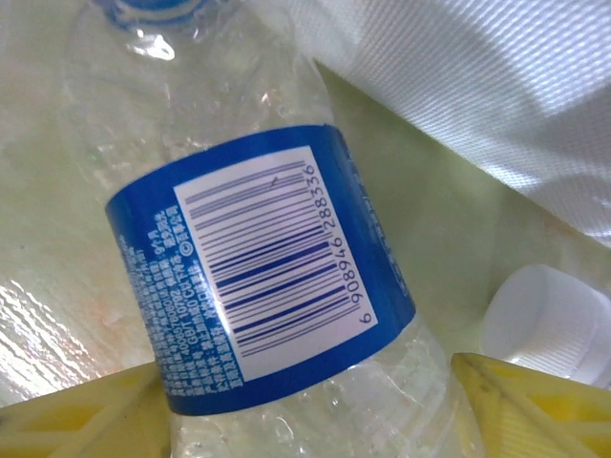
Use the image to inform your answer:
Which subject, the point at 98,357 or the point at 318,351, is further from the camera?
the point at 98,357

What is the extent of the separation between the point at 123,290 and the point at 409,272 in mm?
89

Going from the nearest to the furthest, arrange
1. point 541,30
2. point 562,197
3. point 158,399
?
point 541,30 → point 158,399 → point 562,197

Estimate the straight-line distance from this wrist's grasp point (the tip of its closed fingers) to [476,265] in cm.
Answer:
6.3

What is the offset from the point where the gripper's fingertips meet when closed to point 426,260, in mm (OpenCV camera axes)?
(36, -27, 25)

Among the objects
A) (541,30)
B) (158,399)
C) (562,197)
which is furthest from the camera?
(562,197)

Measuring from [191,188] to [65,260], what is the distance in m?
0.08

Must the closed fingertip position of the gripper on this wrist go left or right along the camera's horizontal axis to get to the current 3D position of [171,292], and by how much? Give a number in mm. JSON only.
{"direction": "left", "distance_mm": 26}

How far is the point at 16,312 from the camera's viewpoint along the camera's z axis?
0.367 ft

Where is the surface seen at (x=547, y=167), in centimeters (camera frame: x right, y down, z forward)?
(5.8, -1.5, 8.9)

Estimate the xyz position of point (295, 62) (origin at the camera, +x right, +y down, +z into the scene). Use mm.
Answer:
(-4, -51, 114)

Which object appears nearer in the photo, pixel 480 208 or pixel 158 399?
pixel 158 399

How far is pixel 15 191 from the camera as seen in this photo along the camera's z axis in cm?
11.2

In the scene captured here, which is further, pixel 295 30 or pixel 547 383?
pixel 295 30

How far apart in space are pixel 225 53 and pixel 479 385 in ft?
0.36

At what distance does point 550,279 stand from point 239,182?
84mm

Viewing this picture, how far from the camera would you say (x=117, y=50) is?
0.11 metres

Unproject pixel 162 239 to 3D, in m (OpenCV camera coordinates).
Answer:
(-0.025, 0.002, 0.064)

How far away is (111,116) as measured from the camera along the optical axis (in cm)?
11.1

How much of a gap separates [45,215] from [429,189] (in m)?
0.12

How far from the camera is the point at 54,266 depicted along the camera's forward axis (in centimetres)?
11.2

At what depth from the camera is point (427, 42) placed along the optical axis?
0.07 meters

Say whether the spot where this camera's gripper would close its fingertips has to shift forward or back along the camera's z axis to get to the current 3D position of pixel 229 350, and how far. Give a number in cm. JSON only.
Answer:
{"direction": "back", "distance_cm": 3.0}

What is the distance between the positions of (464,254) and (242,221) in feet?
0.27

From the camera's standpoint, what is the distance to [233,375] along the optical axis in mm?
63

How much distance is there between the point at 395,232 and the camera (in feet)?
0.38

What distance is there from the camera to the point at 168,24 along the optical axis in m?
0.11
